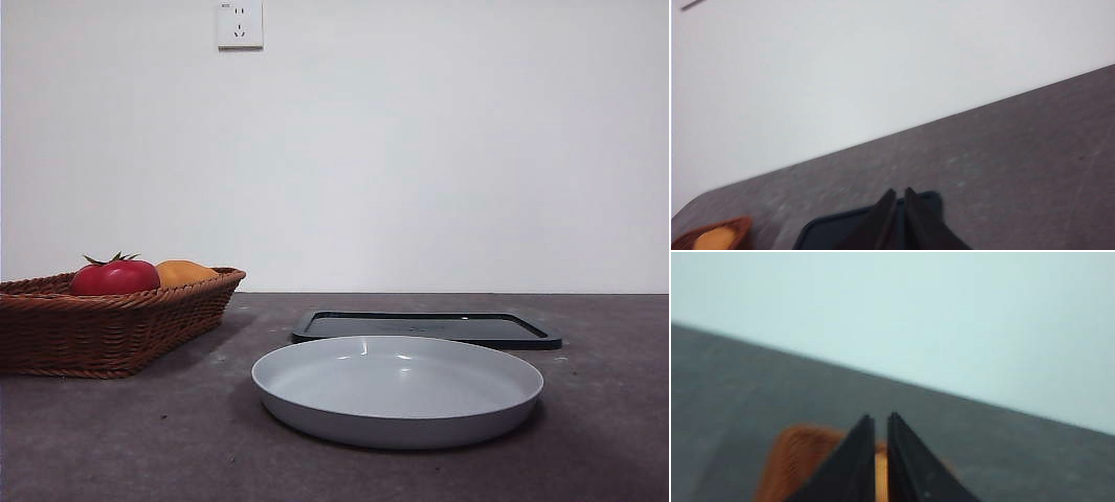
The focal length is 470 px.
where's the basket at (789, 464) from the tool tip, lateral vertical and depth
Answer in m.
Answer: 0.094 to the left, 0.238 down, 0.290 forward
